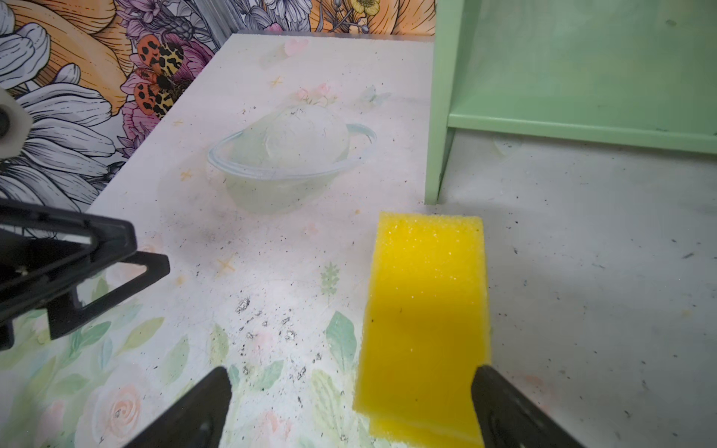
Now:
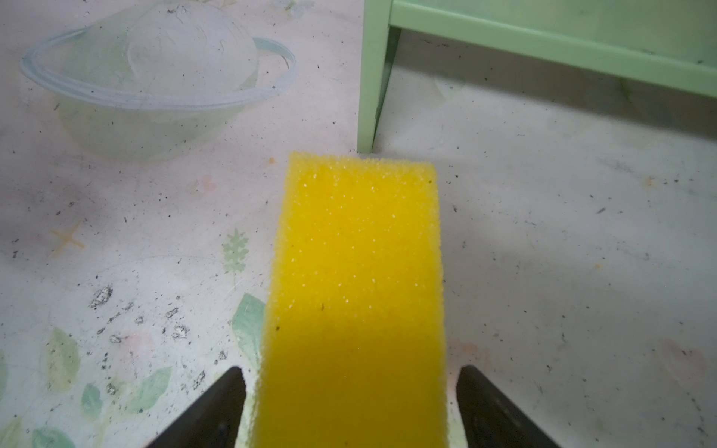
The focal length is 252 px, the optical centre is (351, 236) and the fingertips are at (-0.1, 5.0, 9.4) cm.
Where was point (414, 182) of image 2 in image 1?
[465, 230]
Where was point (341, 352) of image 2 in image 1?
[413, 340]
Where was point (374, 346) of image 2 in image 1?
[436, 338]
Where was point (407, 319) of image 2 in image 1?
[460, 322]
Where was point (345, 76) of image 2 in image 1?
[415, 145]
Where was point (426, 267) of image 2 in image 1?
[474, 289]
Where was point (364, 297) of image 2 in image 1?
[429, 306]
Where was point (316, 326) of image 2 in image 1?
[397, 322]
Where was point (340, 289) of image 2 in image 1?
[413, 300]
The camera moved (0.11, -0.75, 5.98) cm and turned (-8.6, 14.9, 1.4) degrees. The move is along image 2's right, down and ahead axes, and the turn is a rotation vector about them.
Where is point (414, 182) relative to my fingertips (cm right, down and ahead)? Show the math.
Same point in image 1: (465, 230)
Lens distortion: small
With the camera's turn undone = (465, 230) rotated by (8.6, -14.9, -1.4) degrees = (393, 192)
Parallax in x = 393 - 414 = -21 px
Pixels from centre = 393 - 351 = 42 px
Depth = (focal length * move right - pixels from centre * move ahead) / parallax = (252 * 0.11 - 42 * 5.98) / (-21) = (27.72 - 251.16) / (-21) = -223.44 / (-21) = 10.6 cm
Right of the camera ~ 2.7 cm
Down from the camera ~ -2.1 cm
Offset = (right, down, depth) - fingertips = (2.7, -2.1, 10.6) - (-0.1, 5.0, 9.4) = (2.8, -7.1, 1.2) cm
If I closed now, would that point be between the fingertips? no
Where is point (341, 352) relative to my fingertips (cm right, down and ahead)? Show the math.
Same point in image 1: (413, 340)
Lens distortion: small
With the camera's turn undone = (413, 340) rotated by (8.6, -14.9, -1.4) degrees = (347, 295)
Parallax in y = 295 - 352 = -57 px
Pixels from centre = 295 - 236 = 59 px
Depth = (focal length * move down - pixels from centre * move ahead) / parallax = (252 * (-0.75) - 59 * 5.98) / (-57) = (-189 - 352.82) / (-57) = -541.82 / (-57) = 9.5 cm
Right of the camera ~ -0.4 cm
Down from the camera ~ 4.1 cm
Offset = (right, down, depth) - fingertips = (-0.4, 4.1, 9.5) - (-0.1, 5.0, 9.4) = (-0.3, -0.9, 0.1) cm
If I closed now, would that point be between the fingertips? maybe
